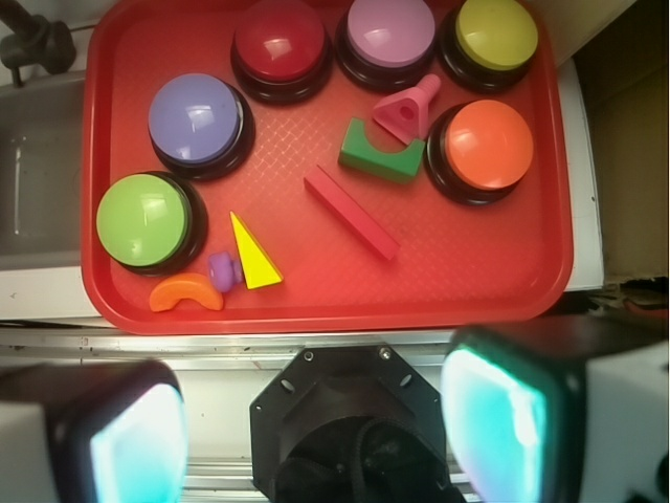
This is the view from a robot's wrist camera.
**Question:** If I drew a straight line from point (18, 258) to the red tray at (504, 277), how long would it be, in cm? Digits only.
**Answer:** 42.6

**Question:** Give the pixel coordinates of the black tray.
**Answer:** Not in view.

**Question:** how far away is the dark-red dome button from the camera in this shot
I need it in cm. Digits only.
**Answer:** 25.8

